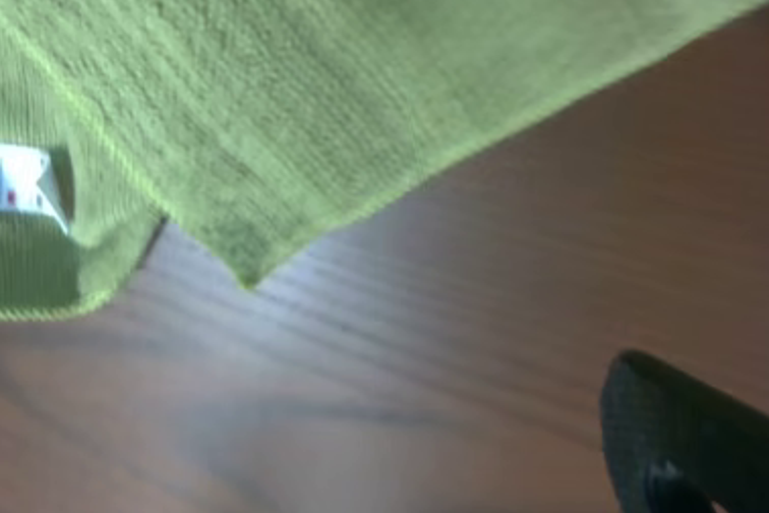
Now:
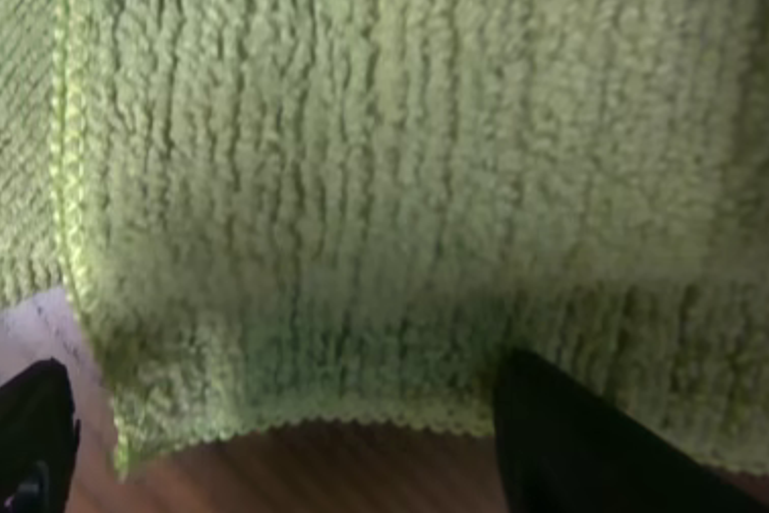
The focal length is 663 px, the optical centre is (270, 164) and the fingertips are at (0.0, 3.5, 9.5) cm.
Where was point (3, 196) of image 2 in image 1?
[115, 193]
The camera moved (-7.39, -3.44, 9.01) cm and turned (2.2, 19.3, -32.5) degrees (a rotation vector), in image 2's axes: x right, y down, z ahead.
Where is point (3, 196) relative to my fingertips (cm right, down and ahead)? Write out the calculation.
In image 1: (115, 193)
Lens distortion: small
Without the rotation = (115, 193) rotated by (-2.2, -19.3, 32.5) degrees = (-135, 54)
Parallax in y = 54 - 196 = -142 px
Pixels from centre = 54 - 164 = -110 px
Depth = (focal length * move down - pixels from centre * move ahead) / parallax = (663 * (-3.44) - (-110) * 9.01) / (-142) = (-2280.72 - (-991.1)) / (-142) = -1289.62 / (-142) = 9.1 cm
Right of the camera = (x - centre x) * depth / focal length = (3 - 270) * 9.1 / 663 = -3.7 cm
Down from the camera = (y - centre y) * depth / focal length = (196 - 164) * 9.1 / 663 = 0.4 cm
From the fingertips = (right, down, depth) - fingertips = (-3.7, 0.4, 9.1) - (0.0, 3.5, 9.5) = (-3.7, -3.1, -0.4) cm
Is that point where the fingertips would close? no
